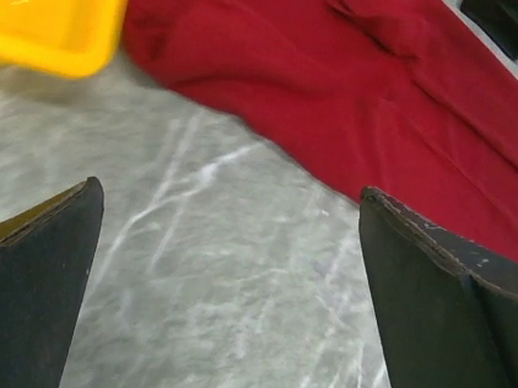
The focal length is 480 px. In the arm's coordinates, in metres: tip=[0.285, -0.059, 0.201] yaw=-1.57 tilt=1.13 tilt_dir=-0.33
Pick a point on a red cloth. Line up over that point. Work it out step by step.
Red cloth: at (284, 19)
Where the gripper would land: (71, 199)
Gap right in the image ≈ 0.156 m
Gap up in the image ≈ 0.150 m
Image right, in the arm's axes = (cos(yaw), sin(yaw)) = (cos(-1.57), sin(-1.57)) = (0.001, -1.000)
Image up, in the arm's axes = (-sin(yaw), cos(yaw)) = (1.000, 0.001)
Move = gap right × image right + gap up × image up = 0.156 × (0.001, -1.000) + 0.150 × (1.000, 0.001) = (0.150, -0.156) m
Goal = tip + move = (0.285, -0.059) + (0.150, -0.156) = (0.435, -0.215) m
Distance to move = √(0.150² + (-0.156)²) = 0.216 m
Lined up to begin with (within 0.02 m)? 0.216 ≥ 0.02, so no
